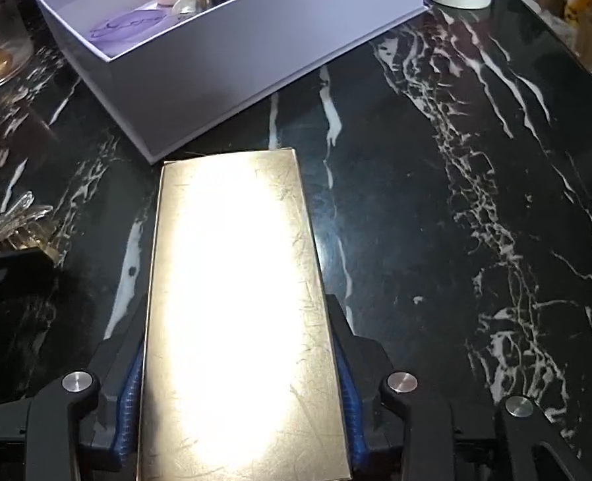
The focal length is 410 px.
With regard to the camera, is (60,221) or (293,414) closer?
(293,414)

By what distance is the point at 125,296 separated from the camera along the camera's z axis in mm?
147

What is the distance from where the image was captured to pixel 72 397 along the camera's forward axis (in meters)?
0.069

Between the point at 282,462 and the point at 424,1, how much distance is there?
30.8cm

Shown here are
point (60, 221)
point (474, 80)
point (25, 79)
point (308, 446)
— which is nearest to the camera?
point (308, 446)

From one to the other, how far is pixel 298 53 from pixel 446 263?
13.6cm

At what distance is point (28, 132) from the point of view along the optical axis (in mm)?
225

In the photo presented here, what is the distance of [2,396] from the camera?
0.123 meters

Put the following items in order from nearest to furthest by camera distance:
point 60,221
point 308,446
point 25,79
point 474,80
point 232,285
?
point 308,446 < point 232,285 < point 60,221 < point 474,80 < point 25,79

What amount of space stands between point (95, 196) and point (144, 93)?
0.057m

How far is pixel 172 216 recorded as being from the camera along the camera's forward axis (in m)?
0.112

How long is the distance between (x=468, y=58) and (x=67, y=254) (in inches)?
9.58

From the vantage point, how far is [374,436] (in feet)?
0.234

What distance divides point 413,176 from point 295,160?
2.53 inches

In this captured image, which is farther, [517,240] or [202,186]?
[517,240]

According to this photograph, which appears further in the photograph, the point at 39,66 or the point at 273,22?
the point at 39,66

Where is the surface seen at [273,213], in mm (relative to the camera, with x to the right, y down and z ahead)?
(-6, -7, 112)

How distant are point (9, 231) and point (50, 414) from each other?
9.4 cm

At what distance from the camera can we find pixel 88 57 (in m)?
0.172

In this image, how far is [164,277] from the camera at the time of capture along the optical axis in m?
0.101

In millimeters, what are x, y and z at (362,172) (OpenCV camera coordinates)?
(29, -28, 170)

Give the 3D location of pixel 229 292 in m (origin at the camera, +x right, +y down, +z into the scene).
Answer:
(-0.016, 0.013, 0.098)

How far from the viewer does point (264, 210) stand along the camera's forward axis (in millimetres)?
113
